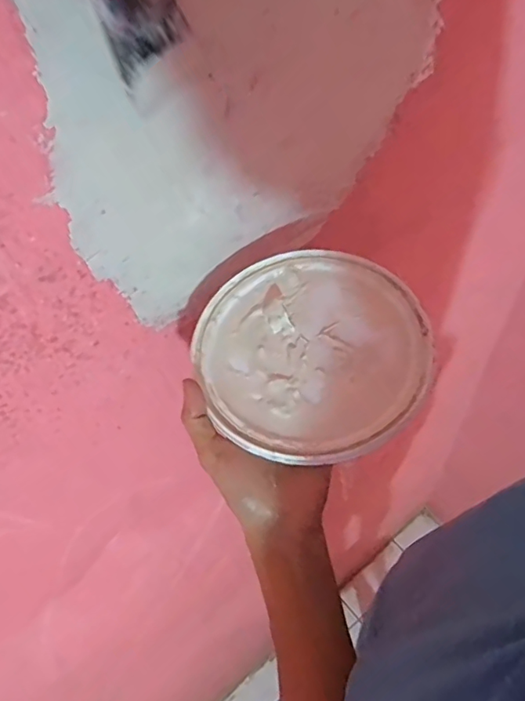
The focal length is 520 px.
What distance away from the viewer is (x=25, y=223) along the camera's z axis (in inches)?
13.14

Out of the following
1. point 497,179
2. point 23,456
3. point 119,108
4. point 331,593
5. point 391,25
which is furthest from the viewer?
point 497,179

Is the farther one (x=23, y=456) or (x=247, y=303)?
(x=23, y=456)

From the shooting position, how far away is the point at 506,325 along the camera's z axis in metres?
1.36

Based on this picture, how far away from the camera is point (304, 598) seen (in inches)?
14.53

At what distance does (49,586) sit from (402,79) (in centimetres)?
73.9

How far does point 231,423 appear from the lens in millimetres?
376

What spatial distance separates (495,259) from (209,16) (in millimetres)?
1094

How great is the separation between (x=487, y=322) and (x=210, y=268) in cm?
111.6

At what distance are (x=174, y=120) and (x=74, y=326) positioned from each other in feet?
0.57

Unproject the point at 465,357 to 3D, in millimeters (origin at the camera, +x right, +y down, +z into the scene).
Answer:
(575, 21, 1488)

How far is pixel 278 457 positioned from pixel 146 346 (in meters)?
0.18

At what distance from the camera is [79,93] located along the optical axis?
306mm

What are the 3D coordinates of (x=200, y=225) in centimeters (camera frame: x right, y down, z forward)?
(-5.0, -10.3, 43.0)

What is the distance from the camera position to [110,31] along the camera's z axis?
0.25 metres

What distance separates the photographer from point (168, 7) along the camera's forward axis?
0.27m

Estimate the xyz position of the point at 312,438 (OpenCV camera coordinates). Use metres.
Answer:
(0.034, 0.061, 0.361)

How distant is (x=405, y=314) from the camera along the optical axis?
40.6 centimetres

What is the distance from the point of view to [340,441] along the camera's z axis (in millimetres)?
356

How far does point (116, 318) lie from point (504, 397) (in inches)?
53.67

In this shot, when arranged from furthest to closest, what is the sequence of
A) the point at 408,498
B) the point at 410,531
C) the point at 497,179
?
the point at 410,531, the point at 408,498, the point at 497,179

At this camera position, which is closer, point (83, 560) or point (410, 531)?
point (83, 560)
